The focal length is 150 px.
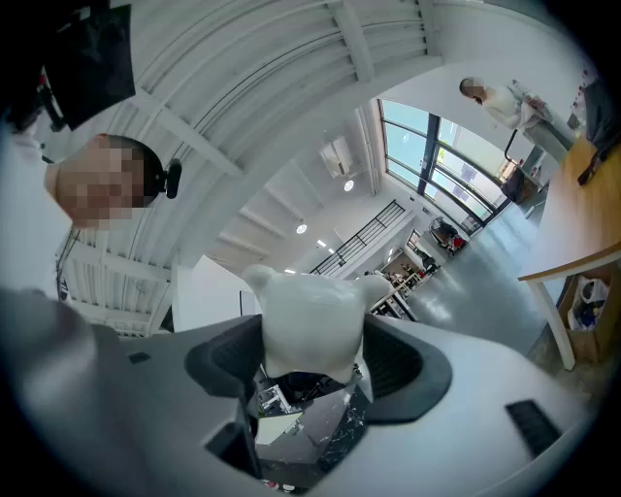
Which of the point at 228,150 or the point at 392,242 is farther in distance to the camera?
the point at 392,242

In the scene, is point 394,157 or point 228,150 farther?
point 394,157

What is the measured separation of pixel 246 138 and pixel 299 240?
7.23m

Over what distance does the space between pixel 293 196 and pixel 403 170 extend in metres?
5.03

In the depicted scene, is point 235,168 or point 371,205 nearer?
point 235,168

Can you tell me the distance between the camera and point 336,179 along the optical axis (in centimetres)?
701.8

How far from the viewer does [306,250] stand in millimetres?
8253

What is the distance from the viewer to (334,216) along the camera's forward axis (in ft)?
26.59

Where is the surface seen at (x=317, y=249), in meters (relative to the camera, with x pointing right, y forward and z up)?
(0.362, 8.244, -0.314)

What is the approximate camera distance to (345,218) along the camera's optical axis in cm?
791.6

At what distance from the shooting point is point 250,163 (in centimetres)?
149.9

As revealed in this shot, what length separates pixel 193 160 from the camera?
119.6 cm

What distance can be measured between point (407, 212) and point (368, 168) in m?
2.85

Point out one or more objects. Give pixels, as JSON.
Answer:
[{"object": "soap dish", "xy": [310, 315]}]

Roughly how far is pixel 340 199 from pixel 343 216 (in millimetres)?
1110

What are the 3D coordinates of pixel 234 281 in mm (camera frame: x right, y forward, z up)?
(-2055, 3574, -1004)

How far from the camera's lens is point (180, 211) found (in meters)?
1.48

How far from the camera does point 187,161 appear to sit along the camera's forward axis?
46.22 inches
